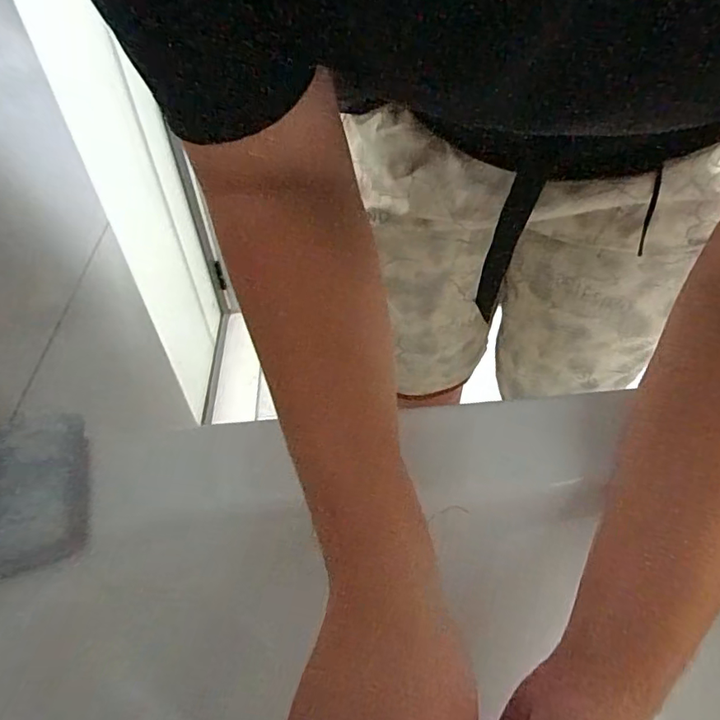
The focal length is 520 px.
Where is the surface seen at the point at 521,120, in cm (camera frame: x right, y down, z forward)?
(14.9, -22.1, 47.6)

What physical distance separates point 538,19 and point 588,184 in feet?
0.480

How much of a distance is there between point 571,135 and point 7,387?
1.665ft

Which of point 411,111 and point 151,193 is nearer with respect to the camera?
point 411,111

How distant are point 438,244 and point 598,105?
0.656 ft

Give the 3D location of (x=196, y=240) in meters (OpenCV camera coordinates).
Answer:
(-0.385, -0.285, 1.270)

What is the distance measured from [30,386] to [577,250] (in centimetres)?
50.1

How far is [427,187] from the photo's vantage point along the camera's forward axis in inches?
19.68

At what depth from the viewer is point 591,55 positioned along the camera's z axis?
0.429m

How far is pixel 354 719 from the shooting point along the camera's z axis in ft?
0.794

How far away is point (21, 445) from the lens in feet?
1.085

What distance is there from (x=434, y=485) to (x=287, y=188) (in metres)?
0.205

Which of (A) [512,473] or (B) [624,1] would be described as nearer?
(A) [512,473]

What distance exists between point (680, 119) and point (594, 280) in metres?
0.160

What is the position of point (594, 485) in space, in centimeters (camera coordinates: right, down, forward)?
(14.6, 7.8, 31.8)

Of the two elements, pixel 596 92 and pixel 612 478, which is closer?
pixel 612 478

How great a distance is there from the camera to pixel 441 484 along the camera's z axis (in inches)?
13.30

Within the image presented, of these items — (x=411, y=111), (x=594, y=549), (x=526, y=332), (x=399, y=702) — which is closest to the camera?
(x=399, y=702)

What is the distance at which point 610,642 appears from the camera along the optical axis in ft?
0.857

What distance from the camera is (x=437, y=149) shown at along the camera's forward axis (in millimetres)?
499

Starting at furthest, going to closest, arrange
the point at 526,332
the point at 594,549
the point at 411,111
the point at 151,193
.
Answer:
the point at 151,193, the point at 526,332, the point at 411,111, the point at 594,549

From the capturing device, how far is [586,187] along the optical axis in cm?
45.0

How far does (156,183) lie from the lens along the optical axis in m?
1.057
